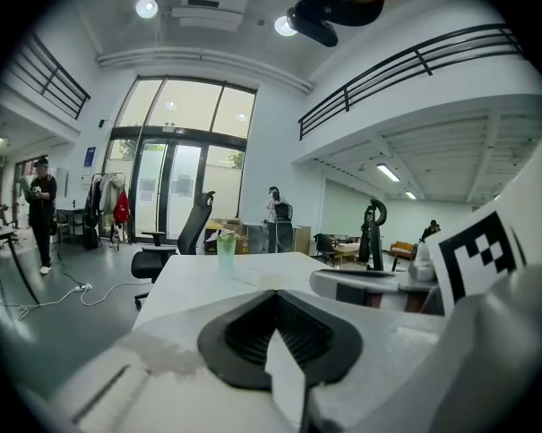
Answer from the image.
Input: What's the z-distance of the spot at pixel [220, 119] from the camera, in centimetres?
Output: About 281.8 centimetres from the camera.
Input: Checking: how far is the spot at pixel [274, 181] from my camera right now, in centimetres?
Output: I'd estimate 319.3 centimetres.
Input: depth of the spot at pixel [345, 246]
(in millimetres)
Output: 3821 millimetres or so.
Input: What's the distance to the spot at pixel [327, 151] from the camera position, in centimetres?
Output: About 255.8 centimetres from the camera.
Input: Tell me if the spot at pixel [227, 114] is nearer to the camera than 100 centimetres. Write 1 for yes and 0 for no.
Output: 0
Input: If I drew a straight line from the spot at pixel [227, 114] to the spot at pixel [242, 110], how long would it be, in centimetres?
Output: Around 43.3 centimetres, point to point.
